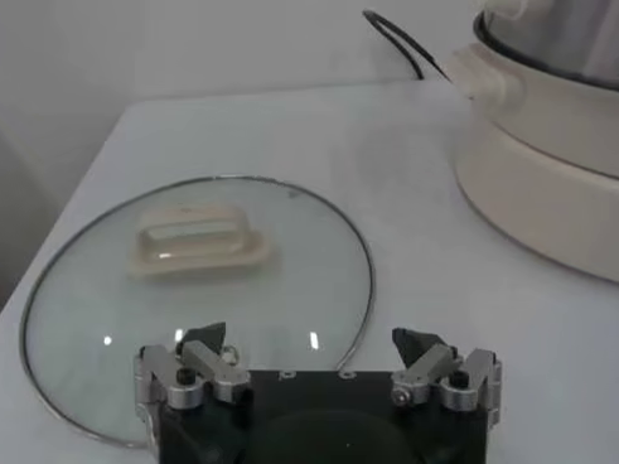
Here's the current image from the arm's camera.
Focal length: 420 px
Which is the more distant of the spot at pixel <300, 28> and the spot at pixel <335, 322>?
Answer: I'd go with the spot at pixel <300, 28>.
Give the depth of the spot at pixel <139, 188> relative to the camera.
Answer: Around 45.1 centimetres.
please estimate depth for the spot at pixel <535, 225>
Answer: The camera is 34.4 centimetres from the spot at pixel <535, 225>.
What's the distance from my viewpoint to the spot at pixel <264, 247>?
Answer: Depth: 32.6 centimetres.
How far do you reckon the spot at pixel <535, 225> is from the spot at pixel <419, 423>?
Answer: Estimated: 26.0 centimetres.
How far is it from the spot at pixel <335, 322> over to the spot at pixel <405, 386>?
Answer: It comes to 15.9 centimetres.
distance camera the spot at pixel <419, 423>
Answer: The spot at pixel <419, 423> sits about 14.1 centimetres away.
